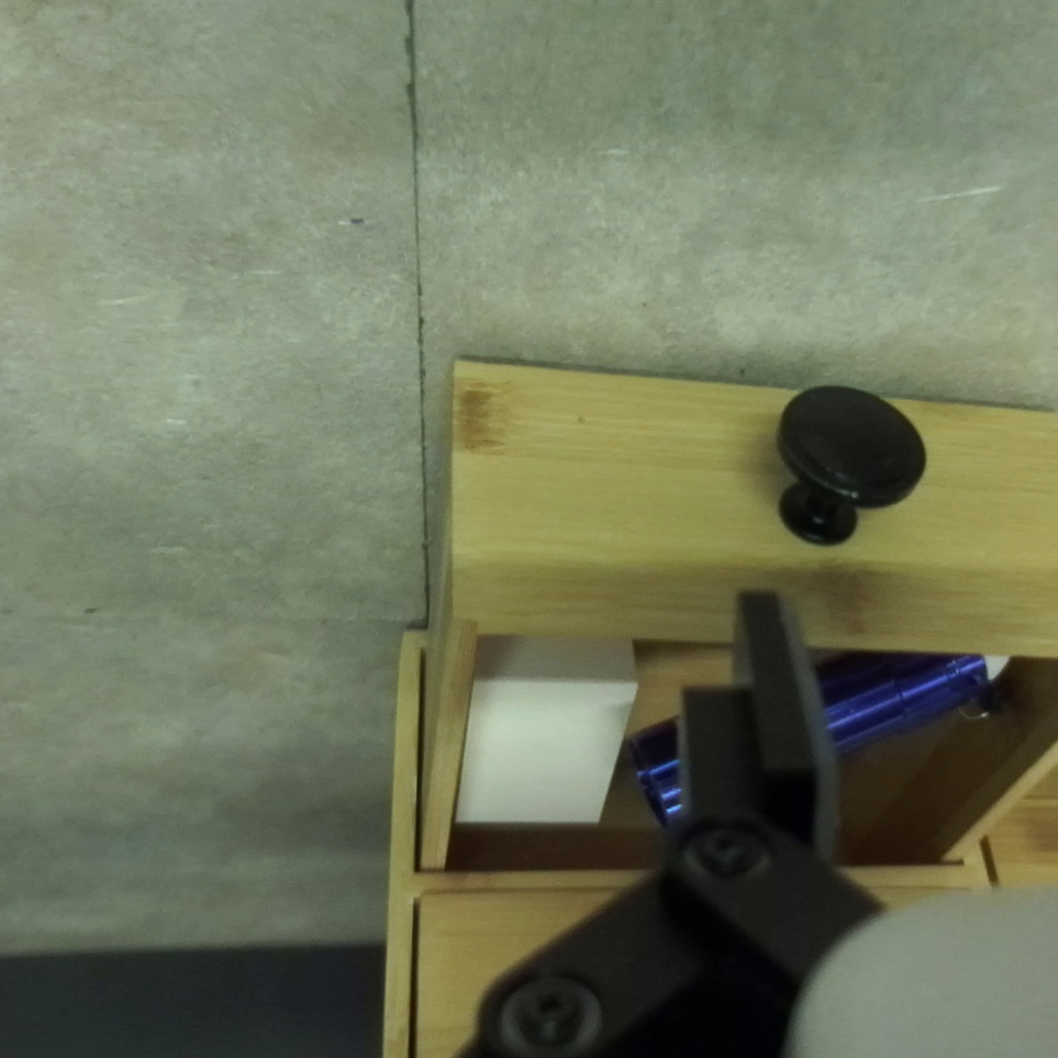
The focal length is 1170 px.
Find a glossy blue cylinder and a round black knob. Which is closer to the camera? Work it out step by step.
Glossy blue cylinder: pixel (893, 690), depth: about 27.9 cm
Round black knob: pixel (849, 438), depth: about 23.4 cm
Compare the depths: 23.4 < 27.9
Closer to the camera: round black knob
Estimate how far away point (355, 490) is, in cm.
30.0
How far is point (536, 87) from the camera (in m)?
0.213
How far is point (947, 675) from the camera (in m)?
0.280
